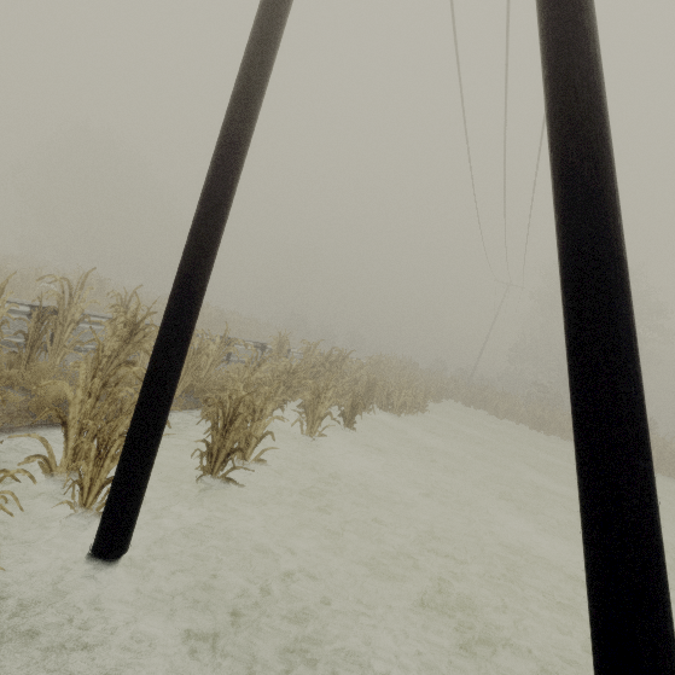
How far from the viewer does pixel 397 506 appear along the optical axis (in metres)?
7.67

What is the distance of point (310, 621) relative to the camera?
3.87 meters

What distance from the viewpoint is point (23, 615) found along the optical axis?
2.95 metres

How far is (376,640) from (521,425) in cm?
2506

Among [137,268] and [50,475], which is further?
[137,268]

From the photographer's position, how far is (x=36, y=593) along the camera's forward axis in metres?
3.17

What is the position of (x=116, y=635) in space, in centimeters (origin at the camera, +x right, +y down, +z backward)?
(-174, 235, -304)

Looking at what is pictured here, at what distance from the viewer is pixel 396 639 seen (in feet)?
13.2

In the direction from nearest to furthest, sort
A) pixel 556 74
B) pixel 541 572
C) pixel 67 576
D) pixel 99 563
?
1. pixel 556 74
2. pixel 99 563
3. pixel 67 576
4. pixel 541 572

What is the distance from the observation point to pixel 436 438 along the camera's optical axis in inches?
617

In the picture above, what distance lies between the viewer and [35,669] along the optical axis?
2604mm

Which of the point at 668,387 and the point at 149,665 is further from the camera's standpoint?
the point at 668,387

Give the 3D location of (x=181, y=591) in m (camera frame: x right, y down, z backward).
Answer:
(-1.50, 2.43, -3.71)

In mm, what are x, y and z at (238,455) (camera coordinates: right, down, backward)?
(-1574, 1872, -6102)

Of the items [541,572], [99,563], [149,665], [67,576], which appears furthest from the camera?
[541,572]

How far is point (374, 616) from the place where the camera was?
4.25 metres

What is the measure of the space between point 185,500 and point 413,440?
1018 cm

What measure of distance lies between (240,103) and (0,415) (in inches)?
196

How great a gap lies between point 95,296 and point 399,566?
2039 cm

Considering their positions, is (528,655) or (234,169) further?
(528,655)

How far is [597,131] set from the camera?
179 centimetres
